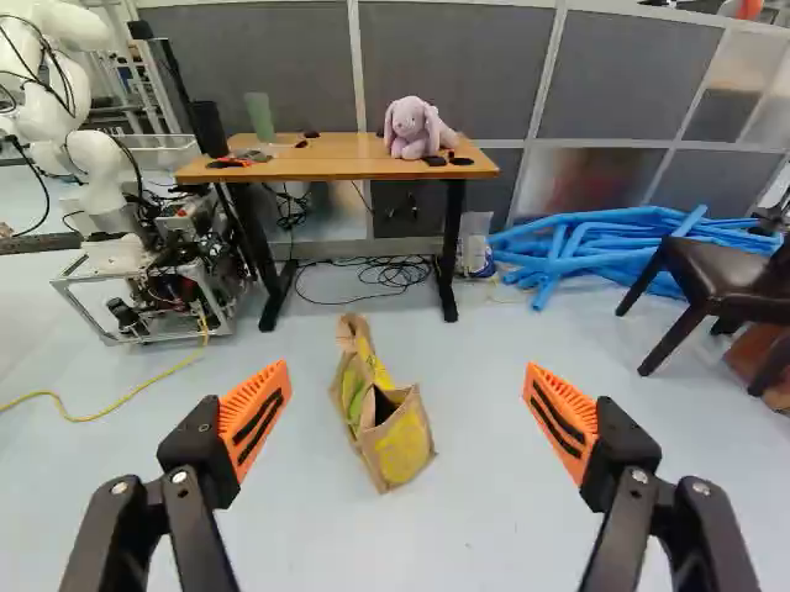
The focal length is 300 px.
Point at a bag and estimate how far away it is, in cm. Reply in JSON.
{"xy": [383, 440], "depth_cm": 75.5}
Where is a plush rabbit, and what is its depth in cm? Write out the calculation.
Pixel: (415, 132)
Edges: (384, 134), (440, 121)
Size in pixels = √((440 - 384)² + (134 - 121)²) = 57 px
True size ≈ 20.4 cm
Distance = focal length · true size / size in pixels = 300 · 20.4 / 57 = 107.4 cm
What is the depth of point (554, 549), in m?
0.79
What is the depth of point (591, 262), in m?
1.48
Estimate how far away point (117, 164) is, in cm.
86.5
